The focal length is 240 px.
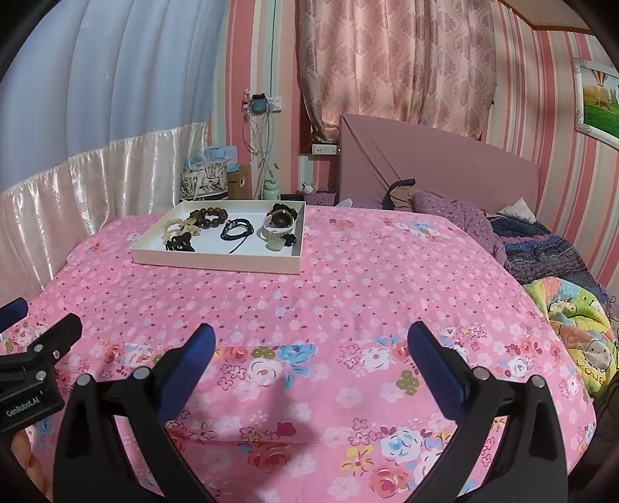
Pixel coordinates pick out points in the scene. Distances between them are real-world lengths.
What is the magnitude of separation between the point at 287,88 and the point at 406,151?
80.1cm

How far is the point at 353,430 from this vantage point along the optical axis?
17.6 centimetres

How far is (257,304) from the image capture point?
321mm

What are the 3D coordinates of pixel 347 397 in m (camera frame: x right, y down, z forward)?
(0.038, 0.145, 0.207)

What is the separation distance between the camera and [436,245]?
0.467m

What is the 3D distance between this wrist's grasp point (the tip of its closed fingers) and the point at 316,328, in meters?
0.171

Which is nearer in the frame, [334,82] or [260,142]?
[334,82]

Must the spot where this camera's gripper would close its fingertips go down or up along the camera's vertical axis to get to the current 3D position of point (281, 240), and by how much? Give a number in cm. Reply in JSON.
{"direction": "up", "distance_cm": 6.1}

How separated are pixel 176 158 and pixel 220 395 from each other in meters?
0.882

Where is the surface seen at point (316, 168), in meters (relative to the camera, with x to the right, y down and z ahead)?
(0.039, -0.529, 1.414)

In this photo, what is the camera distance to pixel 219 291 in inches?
13.29

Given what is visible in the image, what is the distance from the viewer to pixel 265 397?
205mm

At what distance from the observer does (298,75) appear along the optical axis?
1.085 meters

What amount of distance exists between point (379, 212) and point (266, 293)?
1.281 ft

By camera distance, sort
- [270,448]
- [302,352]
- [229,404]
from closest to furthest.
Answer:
[270,448], [229,404], [302,352]

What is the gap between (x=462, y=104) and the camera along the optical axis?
45.75 inches

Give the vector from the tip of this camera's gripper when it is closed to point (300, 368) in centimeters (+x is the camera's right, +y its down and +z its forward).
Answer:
(-1.2, 8.8, 11.0)

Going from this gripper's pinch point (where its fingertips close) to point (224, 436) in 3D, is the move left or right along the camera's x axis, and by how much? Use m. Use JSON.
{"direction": "left", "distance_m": 0.080}

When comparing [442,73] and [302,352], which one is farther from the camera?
[442,73]

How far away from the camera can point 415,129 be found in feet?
4.064

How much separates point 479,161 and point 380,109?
2.794 ft

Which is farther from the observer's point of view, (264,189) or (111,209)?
(264,189)

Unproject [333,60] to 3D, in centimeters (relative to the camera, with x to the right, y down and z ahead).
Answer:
(13.3, -108.7, 101.3)

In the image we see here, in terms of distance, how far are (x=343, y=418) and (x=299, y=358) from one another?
87 millimetres

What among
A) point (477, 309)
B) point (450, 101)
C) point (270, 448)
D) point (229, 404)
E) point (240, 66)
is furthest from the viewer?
point (450, 101)

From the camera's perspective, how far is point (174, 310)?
296mm

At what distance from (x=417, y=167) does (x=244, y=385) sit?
1.493 m
